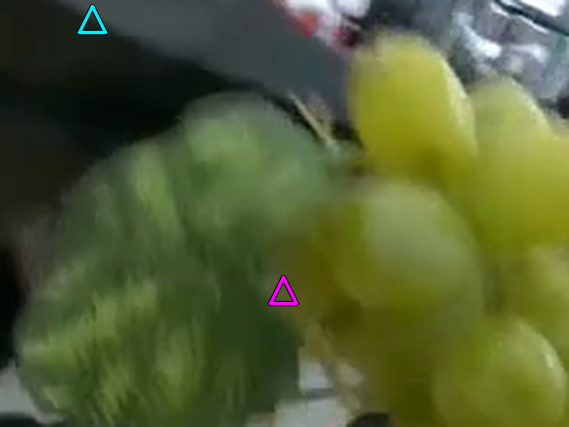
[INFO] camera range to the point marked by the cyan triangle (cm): 13
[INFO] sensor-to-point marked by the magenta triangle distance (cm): 11
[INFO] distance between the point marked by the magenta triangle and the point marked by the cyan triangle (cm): 5
